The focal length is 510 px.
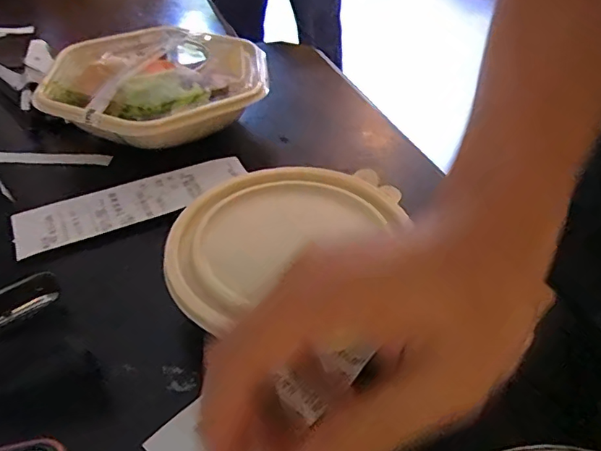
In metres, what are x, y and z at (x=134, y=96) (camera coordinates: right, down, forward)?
(-0.132, -0.102, 0.407)

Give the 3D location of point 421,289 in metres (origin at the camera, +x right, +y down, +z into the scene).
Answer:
(0.044, 0.023, 0.185)

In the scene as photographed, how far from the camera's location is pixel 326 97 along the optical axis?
679 mm

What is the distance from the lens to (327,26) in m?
1.744

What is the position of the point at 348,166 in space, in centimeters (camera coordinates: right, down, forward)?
(6.5, -8.0, 68.8)

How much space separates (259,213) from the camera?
1.059 feet

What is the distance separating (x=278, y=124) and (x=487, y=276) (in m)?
0.498

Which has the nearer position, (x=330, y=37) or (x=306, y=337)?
(x=306, y=337)

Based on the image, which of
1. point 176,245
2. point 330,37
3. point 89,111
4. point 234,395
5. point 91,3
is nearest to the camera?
point 234,395

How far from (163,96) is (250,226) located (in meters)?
0.162

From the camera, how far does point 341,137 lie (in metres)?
0.684

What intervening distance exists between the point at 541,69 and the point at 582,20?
1.17 inches

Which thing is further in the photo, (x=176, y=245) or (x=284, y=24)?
(x=284, y=24)

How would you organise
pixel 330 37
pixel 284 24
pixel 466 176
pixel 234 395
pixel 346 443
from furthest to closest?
pixel 284 24
pixel 330 37
pixel 466 176
pixel 234 395
pixel 346 443

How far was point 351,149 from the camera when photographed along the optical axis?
68.9 cm

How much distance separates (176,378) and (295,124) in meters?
0.442

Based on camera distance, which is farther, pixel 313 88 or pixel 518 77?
pixel 313 88

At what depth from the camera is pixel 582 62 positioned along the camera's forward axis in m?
0.240

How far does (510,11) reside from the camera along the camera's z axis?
25.1 cm

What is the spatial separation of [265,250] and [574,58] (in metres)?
0.187

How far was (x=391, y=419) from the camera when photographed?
0.162 m

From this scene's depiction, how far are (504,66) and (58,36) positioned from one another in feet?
2.986

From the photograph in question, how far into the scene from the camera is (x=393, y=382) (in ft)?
0.545
